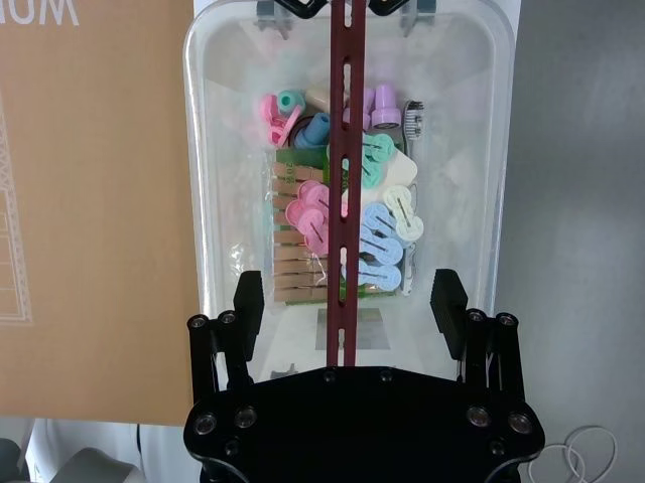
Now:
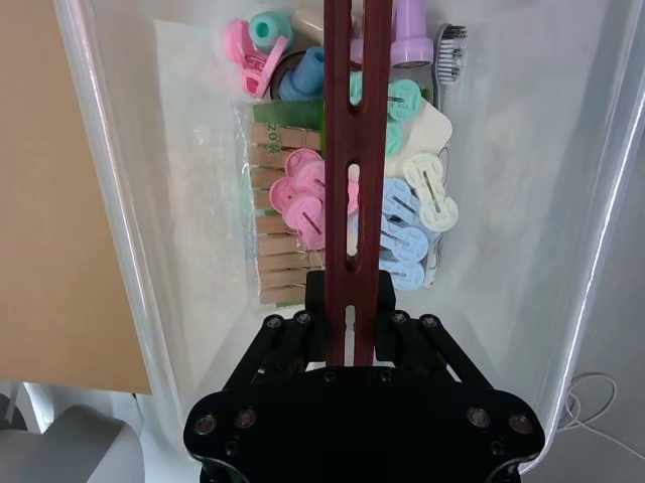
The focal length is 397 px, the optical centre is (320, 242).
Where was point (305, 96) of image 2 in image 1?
[313, 145]
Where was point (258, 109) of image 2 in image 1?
[279, 152]
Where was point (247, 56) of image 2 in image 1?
[274, 118]
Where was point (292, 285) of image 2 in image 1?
[299, 287]
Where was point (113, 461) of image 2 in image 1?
out of view
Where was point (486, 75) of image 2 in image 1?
[439, 134]
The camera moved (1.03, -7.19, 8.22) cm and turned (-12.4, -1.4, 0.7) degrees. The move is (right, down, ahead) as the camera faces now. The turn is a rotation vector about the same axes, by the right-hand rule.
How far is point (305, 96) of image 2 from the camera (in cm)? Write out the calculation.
In image 1: (313, 145)
Lens distortion: small
Without the rotation = (313, 145) rotated by (12.4, 1.4, -0.7) degrees = (321, 47)
Parallax in y = 47 − 96 = -49 px
Pixels from centre = 47 − 242 = -195 px
Depth = (focal length × move down − pixels from centre × move ahead) / parallax = (397 × (-7.19) − (-195) × 8.22) / (-49) = (-2854.43 − (-1602.9)) / (-49) = -1251.53 / (-49) = 25.5 cm
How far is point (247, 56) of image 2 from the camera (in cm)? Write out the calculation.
In image 1: (274, 118)
Lens distortion: small
Without the rotation = (274, 118) rotated by (12.4, 1.4, -0.7) degrees = (278, 16)
Parallax in y = 16 − 56 = -40 px
Pixels from centre = 16 − 242 = -226 px
Depth = (focal length × move down − pixels from centre × move ahead) / parallax = (397 × (-7.19) − (-226) × 8.22) / (-40) = (-2854.43 − (-1857.72)) / (-40) = -996.71 / (-40) = 24.9 cm
